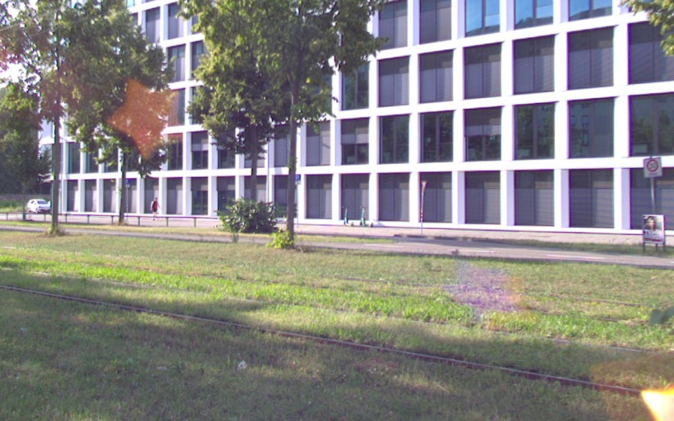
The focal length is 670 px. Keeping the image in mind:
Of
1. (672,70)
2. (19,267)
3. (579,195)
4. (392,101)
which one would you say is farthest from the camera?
(392,101)

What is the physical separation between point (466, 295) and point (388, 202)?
31.7m

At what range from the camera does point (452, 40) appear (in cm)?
3911

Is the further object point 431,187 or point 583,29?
point 431,187

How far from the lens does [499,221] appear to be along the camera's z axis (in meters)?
38.4

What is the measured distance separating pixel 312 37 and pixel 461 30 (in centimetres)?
2497

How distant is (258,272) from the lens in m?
12.9

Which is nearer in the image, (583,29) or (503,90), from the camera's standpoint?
(583,29)

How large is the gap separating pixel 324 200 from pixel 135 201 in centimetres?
1874

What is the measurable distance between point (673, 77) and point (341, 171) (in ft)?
59.5

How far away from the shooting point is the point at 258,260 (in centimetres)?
1512

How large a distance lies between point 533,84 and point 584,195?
6153mm

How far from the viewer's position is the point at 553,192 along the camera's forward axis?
1449 inches

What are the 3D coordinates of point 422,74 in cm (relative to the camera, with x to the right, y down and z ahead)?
(488, -776, 4030)

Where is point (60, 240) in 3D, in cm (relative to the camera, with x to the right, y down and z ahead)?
(-893, 97, 2078)

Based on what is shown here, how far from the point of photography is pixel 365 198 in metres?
42.6

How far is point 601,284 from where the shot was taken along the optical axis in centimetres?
1166

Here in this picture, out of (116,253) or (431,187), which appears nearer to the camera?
(116,253)

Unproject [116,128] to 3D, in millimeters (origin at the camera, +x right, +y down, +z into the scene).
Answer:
(-11533, -4157, 33854)

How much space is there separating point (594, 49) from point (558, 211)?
8.07 metres

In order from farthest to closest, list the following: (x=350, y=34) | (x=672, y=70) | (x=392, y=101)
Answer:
1. (x=392, y=101)
2. (x=672, y=70)
3. (x=350, y=34)

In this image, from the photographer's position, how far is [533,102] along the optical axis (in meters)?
36.9

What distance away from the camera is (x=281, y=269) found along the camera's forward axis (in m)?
13.7
